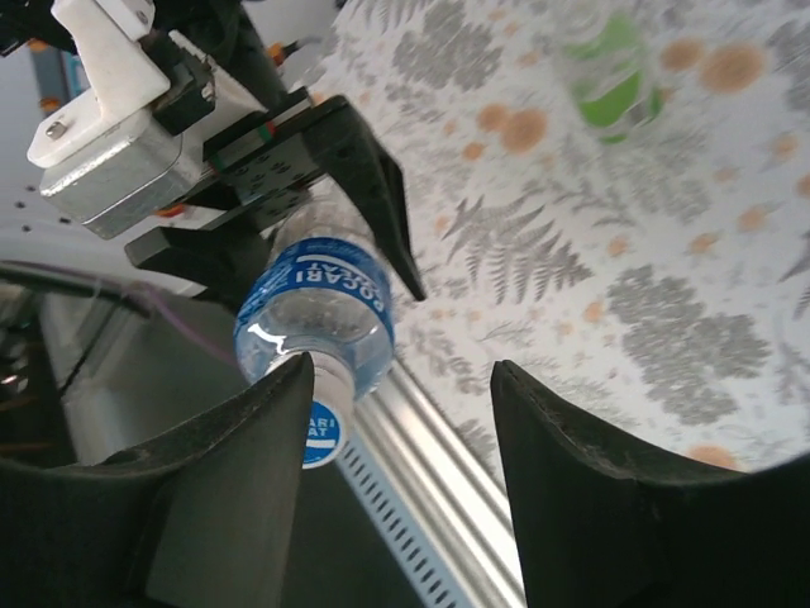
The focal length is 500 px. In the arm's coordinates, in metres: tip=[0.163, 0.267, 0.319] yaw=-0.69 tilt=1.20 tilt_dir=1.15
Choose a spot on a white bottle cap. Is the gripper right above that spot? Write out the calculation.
White bottle cap: at (333, 398)
Spot straight below the gripper: (623, 403)
Gap right in the picture ≈ -0.024 m
Gap up in the picture ≈ -0.009 m
Picture right, in the arm's axes = (cos(yaw), sin(yaw)) = (cos(-0.69), sin(-0.69)) = (0.771, -0.637)
Picture up, in the arm's axes = (-sin(yaw), cos(yaw)) = (0.637, 0.771)
Move = gap right × picture right + gap up × picture up = -0.024 × (0.771, -0.637) + (-0.009) × (0.637, 0.771) = (-0.024, 0.008) m
Target = tip + move = (0.163, 0.267) + (-0.024, 0.008) = (0.139, 0.275) m
Distance to move = √((-0.024)² + 0.008²) = 0.025 m
Lined up (within 0.02 m)? 0.025 ≥ 0.02, so no
